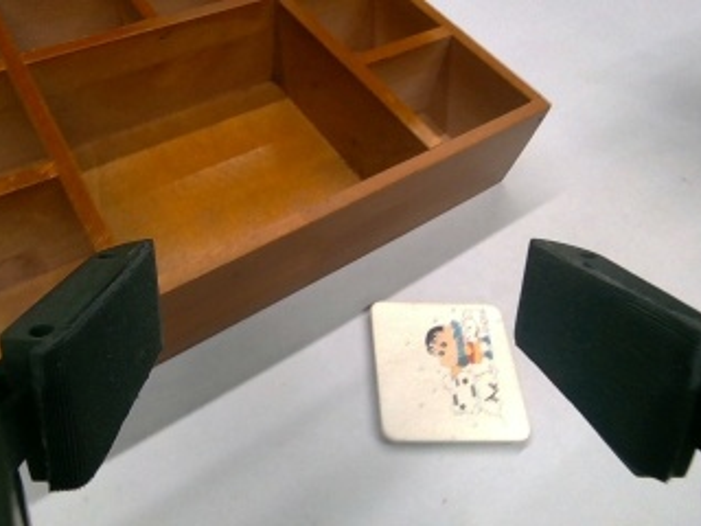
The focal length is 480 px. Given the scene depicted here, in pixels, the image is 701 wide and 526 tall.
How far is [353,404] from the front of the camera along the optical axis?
184 millimetres

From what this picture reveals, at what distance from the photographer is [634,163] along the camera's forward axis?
0.941 feet

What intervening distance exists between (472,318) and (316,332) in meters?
0.066

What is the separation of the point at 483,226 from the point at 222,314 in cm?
13.7

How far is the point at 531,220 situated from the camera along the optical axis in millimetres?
250

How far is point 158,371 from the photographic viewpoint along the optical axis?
0.176 meters

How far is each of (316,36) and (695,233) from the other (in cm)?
22.0

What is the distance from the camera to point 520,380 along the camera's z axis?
0.202 m

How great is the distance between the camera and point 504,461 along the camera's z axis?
0.599 feet

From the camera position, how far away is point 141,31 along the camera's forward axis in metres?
0.203

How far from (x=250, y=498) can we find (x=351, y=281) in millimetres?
96

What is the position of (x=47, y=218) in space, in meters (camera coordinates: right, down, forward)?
(-0.112, -0.017, 0.165)

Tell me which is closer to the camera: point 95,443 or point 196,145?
point 95,443

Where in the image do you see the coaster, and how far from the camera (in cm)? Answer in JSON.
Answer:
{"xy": [450, 373], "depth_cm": 19.1}

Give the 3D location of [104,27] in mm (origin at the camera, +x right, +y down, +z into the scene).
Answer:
(-135, -129, 248)

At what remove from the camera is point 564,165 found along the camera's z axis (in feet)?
0.907

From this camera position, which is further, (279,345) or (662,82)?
(662,82)

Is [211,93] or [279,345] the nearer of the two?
[279,345]
